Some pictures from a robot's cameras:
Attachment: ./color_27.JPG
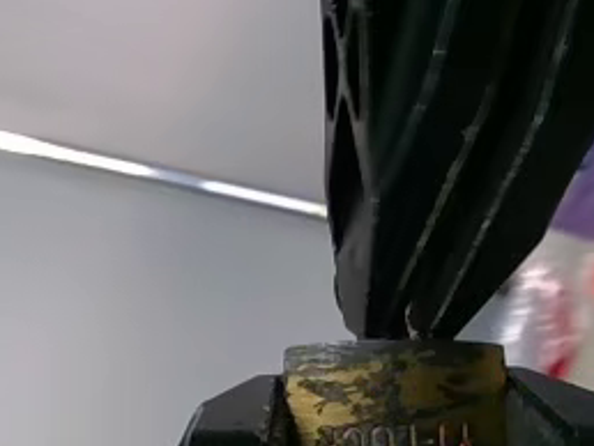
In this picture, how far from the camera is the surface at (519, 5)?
In camera coordinates, the surface at (519, 5) has a depth of 8.2 centimeters.

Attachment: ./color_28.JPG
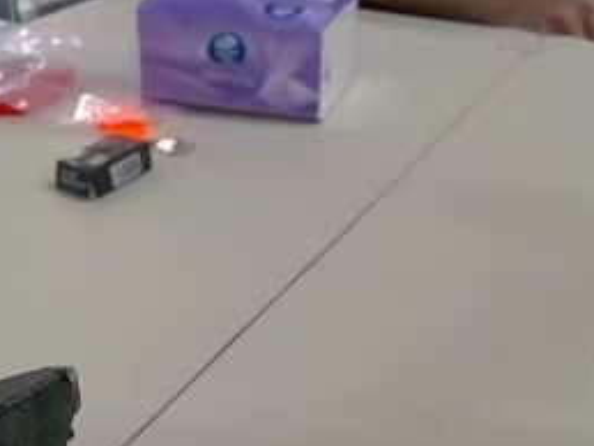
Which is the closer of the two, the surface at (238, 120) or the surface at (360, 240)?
Looking at the surface at (238, 120) and the surface at (360, 240), the camera sits closer to the surface at (360, 240).

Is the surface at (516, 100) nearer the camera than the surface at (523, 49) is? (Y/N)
Y

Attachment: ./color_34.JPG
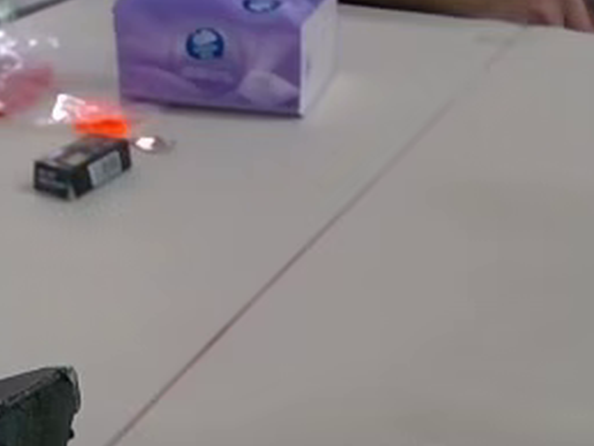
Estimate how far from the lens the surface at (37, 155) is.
Seen from the camera, the surface at (37, 155) lies at a depth of 50.4 centimeters.

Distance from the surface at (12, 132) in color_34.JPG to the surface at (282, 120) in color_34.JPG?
Measured in 3D, the distance from the surface at (282, 120) in color_34.JPG to the surface at (12, 132) in color_34.JPG is 15.5 centimeters.

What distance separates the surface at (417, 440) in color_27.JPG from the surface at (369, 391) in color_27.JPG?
Measured in 3D, the distance from the surface at (417, 440) in color_27.JPG to the surface at (369, 391) in color_27.JPG is 0.7 centimeters.

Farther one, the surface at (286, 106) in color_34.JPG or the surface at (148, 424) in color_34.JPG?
Of the surface at (286, 106) in color_34.JPG and the surface at (148, 424) in color_34.JPG, the more distant from the viewpoint is the surface at (286, 106) in color_34.JPG.

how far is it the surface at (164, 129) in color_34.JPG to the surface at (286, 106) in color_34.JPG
The distance of the surface at (164, 129) in color_34.JPG from the surface at (286, 106) in color_34.JPG is about 7.2 centimeters.

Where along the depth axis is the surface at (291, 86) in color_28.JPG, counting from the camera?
Relative to the camera, the surface at (291, 86) in color_28.JPG sits at a depth of 54.4 centimeters.

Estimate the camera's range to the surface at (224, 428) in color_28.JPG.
Looking through the camera, the surface at (224, 428) in color_28.JPG is about 30.4 centimeters away.

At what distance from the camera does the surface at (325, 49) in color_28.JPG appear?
The camera sees the surface at (325, 49) in color_28.JPG at a depth of 54.3 centimeters.

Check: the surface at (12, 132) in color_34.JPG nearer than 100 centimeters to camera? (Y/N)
Y

